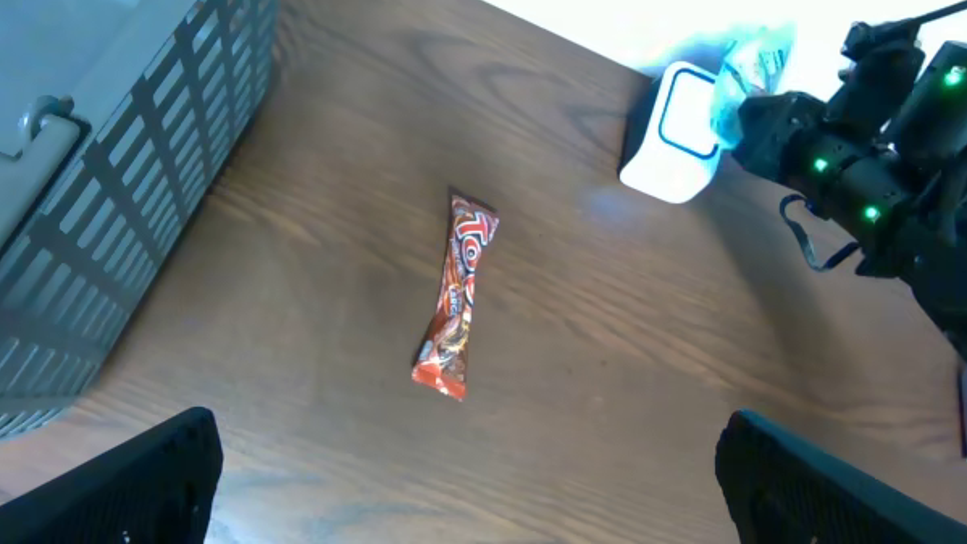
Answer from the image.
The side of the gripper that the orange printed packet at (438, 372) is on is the left.
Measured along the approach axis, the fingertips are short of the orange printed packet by 292 mm.
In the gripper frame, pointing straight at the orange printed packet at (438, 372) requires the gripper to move down.
